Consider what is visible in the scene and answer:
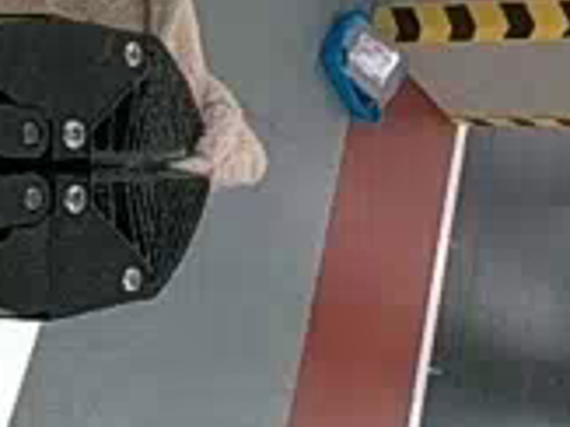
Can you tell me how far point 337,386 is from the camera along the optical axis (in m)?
2.455

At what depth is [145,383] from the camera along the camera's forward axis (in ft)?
5.796

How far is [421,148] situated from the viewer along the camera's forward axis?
2.866m

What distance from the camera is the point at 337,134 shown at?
235.0 cm

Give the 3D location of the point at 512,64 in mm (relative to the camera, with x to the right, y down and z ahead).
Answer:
(751, -494, 2417)

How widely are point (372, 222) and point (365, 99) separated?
448mm

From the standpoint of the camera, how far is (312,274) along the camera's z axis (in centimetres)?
229.2

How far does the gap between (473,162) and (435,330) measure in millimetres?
805

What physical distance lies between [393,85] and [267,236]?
62.1 cm

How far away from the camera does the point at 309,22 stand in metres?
2.186

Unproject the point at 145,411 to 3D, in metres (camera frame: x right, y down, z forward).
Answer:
(-0.283, 0.421, 1.774)

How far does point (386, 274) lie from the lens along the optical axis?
2685mm

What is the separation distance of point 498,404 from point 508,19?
7.585ft

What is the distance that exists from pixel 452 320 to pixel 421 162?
0.794m

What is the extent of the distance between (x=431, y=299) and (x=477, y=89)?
88.0 cm

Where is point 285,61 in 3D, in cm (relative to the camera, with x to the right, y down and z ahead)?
(0.7, -41.6, 210.3)

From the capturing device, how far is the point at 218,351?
6.448 ft

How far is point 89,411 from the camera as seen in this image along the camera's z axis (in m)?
1.649
